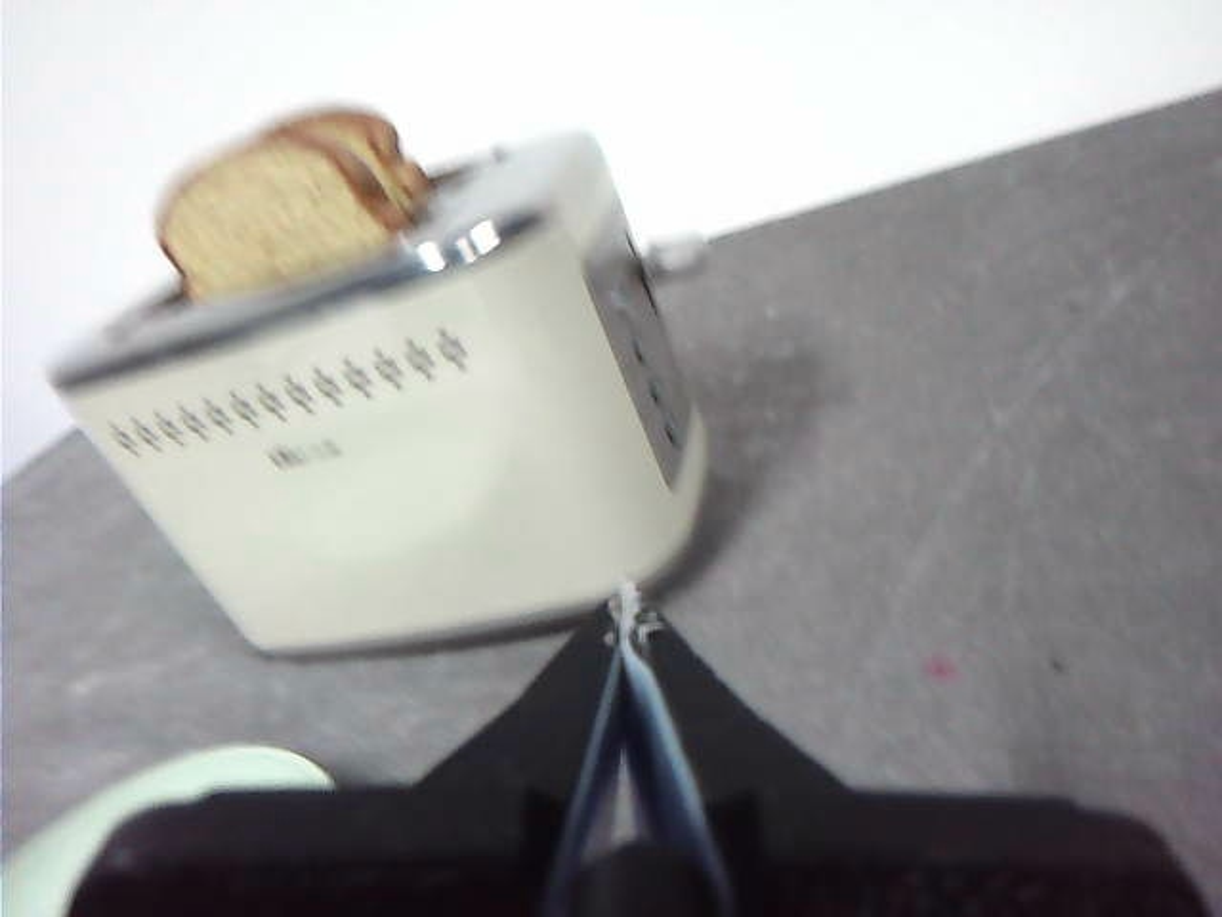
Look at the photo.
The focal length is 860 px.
The z-distance from the camera to the toaster is 0.334 m.
The breadth of the toaster is about 0.166 m.
A ruler laid along the toaster would read about 0.247 m.
